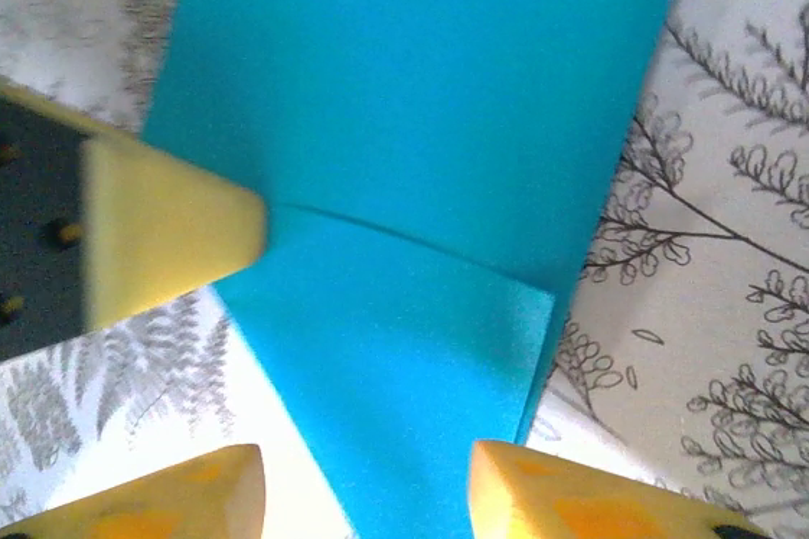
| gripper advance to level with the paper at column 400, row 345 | 1.3 inches. |
